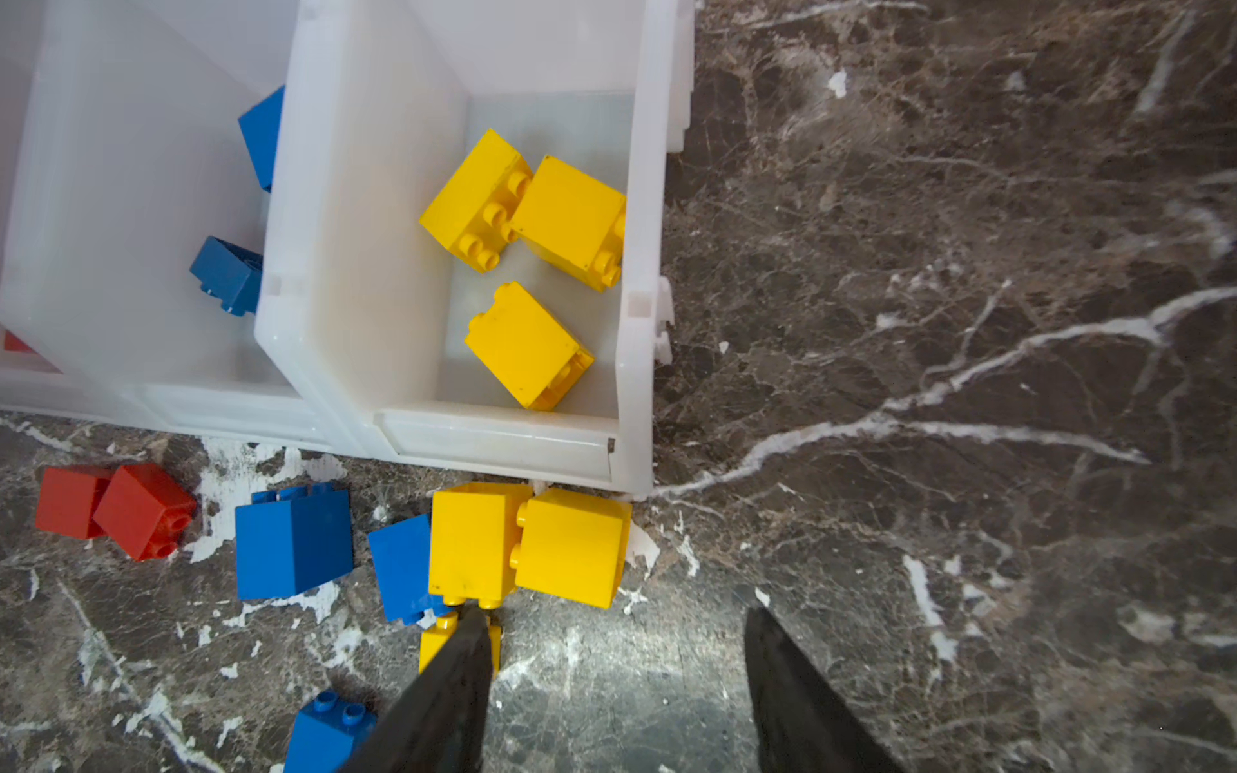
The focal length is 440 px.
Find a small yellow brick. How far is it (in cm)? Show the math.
Pixel: (517, 339)
Edge pixels: (496, 377), (554, 318)
Apparent size = sqrt((554 - 496)**2 + (377 - 318)**2) = 83 px
Real size ~ 3.2 cm
Distance = focal length * real size / apparent size = 440 * 3.2 / 83 = 17.0 cm
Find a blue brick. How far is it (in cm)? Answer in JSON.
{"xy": [294, 529], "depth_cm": 18.9}
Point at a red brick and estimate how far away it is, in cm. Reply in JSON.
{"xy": [143, 513], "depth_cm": 22.5}
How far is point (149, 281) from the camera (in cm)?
19.3
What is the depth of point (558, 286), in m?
0.205
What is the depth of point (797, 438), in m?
0.184
